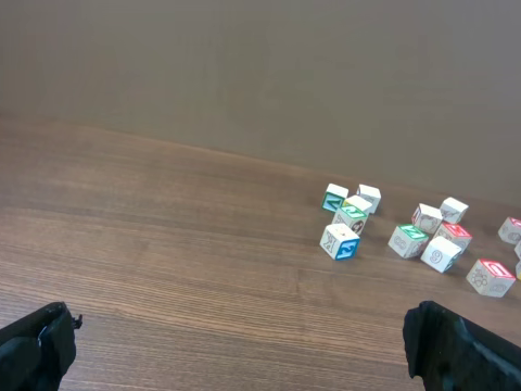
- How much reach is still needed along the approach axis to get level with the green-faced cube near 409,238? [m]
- 0.299 metres
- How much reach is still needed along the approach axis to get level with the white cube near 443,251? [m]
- 0.283 metres
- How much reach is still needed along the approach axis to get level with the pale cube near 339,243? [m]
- 0.267 metres
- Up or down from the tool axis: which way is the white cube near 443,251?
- down
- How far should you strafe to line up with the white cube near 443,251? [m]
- right: 0.241 metres
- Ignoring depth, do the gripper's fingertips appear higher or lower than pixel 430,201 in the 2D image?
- lower
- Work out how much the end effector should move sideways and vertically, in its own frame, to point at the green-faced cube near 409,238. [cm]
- right: 20.5 centimetres / down: 16.7 centimetres
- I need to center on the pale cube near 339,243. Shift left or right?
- right
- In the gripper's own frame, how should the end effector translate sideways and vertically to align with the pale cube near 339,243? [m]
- right: 0.108 metres / down: 0.153 metres
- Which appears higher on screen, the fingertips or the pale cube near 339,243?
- the pale cube near 339,243
